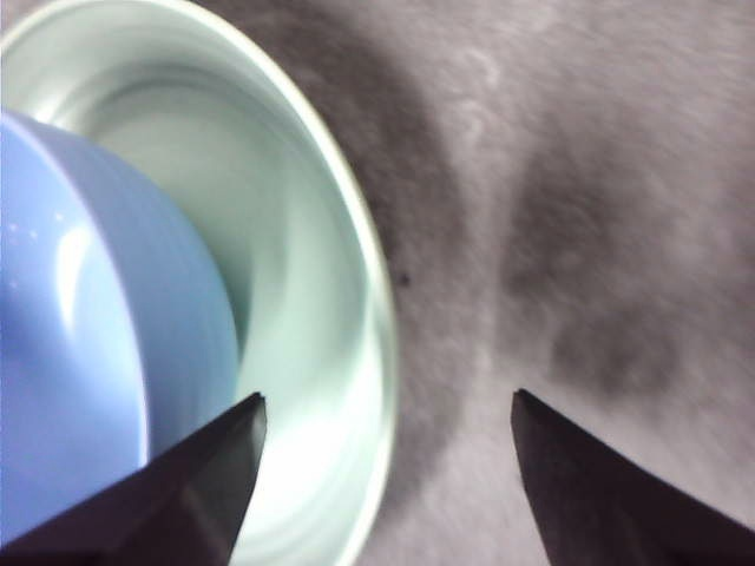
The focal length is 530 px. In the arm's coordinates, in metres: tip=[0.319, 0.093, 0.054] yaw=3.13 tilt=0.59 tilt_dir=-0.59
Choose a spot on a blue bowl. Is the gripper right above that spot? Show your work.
Blue bowl: at (163, 362)
Where the gripper would land: (406, 400)
Error right in the image ≈ -0.038 m
Error up in the image ≈ 0.013 m
Image right, in the arm's axes = (cos(yaw), sin(yaw)) = (cos(3.13), sin(3.13)) = (-1.000, 0.012)
Image up, in the arm's axes = (-sin(yaw), cos(yaw)) = (-0.012, -1.000)
Move = error right × image right + error up × image up = -0.038 × (-1.000, 0.012) + 0.013 × (-0.012, -1.000) = (0.038, -0.013) m
Goal = tip + move = (0.319, 0.093) + (0.038, -0.013) = (0.357, 0.080) m
Length of the move = √(0.038² + (-0.013)²) = 0.040 m
Lined up (within 0.02 m)? 0.040 ≥ 0.02, so no
